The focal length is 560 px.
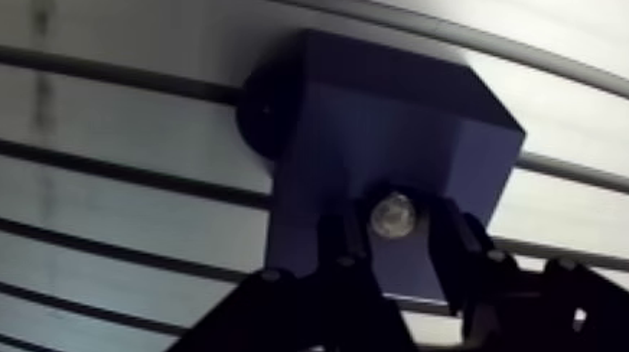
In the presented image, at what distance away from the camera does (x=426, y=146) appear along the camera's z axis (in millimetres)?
173

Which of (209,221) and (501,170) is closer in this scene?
(501,170)

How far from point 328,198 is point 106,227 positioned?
14.7 cm

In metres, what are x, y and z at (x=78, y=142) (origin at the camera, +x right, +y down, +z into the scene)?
(-0.113, -0.016, 0.249)

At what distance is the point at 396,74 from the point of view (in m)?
0.193

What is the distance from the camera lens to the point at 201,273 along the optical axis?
0.291m

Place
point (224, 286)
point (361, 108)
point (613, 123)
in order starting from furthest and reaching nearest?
point (224, 286) → point (613, 123) → point (361, 108)

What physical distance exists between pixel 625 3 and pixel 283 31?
0.521 feet

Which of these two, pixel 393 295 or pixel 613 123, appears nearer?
pixel 393 295

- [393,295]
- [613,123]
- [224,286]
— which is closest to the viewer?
[393,295]

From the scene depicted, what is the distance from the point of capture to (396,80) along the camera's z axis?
0.607 ft

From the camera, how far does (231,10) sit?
0.727 ft

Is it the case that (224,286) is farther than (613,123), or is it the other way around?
(224,286)

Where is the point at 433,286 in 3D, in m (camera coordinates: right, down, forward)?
(0.044, 0.041, 0.198)

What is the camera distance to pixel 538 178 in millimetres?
262

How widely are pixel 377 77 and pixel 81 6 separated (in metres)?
0.133

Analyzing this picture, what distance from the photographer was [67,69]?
9.30 inches

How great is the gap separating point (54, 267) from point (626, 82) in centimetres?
32.3

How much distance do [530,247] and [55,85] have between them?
0.839 feet

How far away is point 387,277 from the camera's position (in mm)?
196

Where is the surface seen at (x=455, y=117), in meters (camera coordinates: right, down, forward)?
(0.044, -0.018, 0.169)

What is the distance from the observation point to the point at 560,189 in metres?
0.266

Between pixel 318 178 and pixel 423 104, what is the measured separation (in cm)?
4.1
